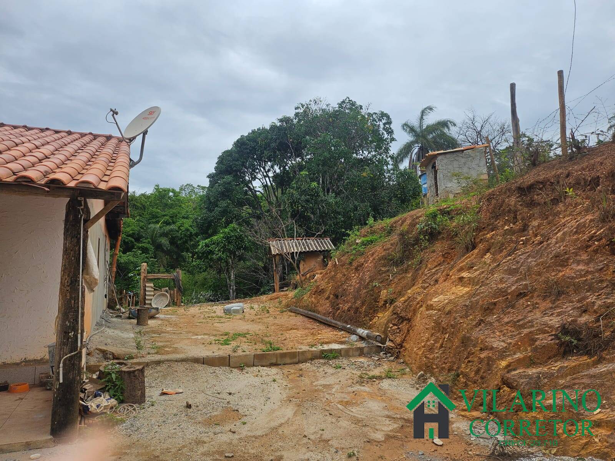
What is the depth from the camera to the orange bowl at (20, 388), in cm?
518.0
